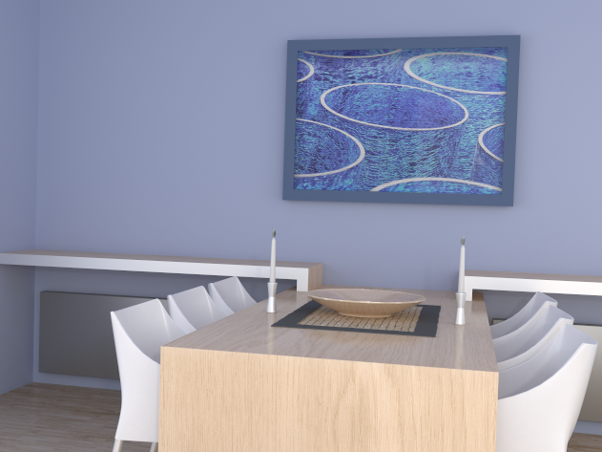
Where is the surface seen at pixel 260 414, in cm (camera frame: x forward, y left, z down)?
(254, 12, 57)

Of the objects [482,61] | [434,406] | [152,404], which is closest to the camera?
[434,406]

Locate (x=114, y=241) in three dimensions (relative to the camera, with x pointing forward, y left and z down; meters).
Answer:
(5.11, 1.14, 0.09)

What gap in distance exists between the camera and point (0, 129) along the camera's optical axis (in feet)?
15.6

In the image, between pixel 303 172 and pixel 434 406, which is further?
pixel 303 172

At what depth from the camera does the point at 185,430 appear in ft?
8.48

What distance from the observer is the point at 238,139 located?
195 inches

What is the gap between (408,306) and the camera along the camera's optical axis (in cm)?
339

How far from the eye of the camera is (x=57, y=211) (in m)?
5.17

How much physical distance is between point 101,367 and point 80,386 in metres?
0.24

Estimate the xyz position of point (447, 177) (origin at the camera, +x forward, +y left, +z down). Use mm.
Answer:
(4660, -791, -263)

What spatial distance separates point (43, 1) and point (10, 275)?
1.71 metres

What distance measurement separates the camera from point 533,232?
4649mm

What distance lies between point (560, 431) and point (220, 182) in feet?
9.37

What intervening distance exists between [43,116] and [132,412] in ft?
9.59

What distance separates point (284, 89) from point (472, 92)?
1.05m

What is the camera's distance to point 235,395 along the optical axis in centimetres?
255

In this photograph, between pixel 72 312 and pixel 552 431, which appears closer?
pixel 552 431

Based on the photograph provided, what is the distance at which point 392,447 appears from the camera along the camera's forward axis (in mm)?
2466

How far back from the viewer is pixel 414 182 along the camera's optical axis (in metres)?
4.69

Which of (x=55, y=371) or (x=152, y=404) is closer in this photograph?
(x=152, y=404)

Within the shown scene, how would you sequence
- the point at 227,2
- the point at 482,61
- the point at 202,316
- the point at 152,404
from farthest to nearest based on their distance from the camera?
the point at 227,2 → the point at 482,61 → the point at 202,316 → the point at 152,404

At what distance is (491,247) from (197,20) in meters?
2.13
